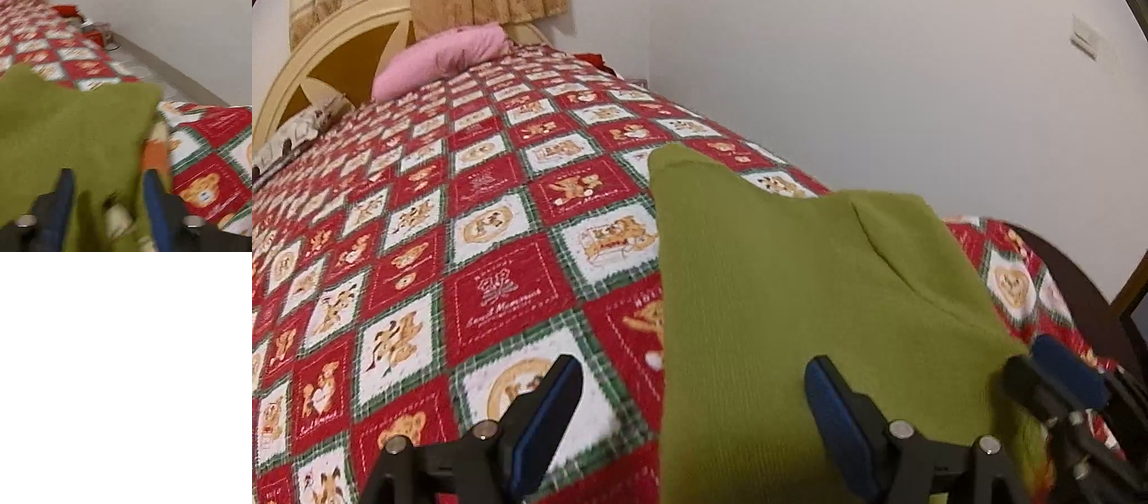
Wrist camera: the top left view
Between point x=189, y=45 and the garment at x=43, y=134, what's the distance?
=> 1.276 metres
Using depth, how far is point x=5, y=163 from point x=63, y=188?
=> 0.102 metres
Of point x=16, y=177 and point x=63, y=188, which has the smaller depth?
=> Point x=63, y=188
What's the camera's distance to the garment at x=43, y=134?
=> 0.200 metres
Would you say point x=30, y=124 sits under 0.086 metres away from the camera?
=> No
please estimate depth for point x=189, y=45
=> 1.298 metres
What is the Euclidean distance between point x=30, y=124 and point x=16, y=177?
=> 0.065 metres
